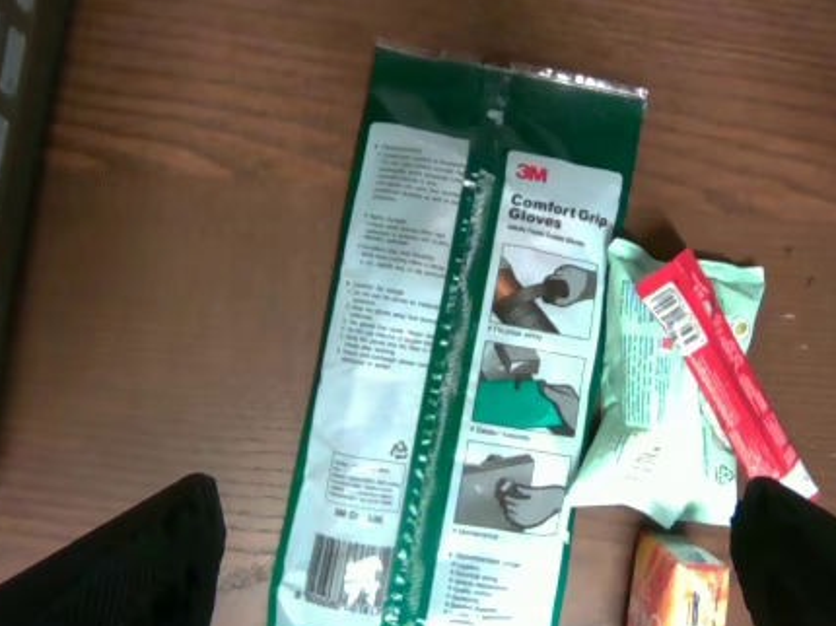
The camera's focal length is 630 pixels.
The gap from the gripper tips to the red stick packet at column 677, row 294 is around 21.3 centimeters.
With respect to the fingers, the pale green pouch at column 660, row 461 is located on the right.
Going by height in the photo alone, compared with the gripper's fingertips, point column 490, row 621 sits lower.
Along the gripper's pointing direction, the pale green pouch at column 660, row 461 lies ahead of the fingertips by 15.1 centimeters.
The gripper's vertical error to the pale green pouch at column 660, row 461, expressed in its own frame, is 12.3 centimeters down.
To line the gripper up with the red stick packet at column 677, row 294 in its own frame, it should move 9.2 centimeters to the right and 5.5 centimeters down.
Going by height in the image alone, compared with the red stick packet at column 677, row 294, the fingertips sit lower.
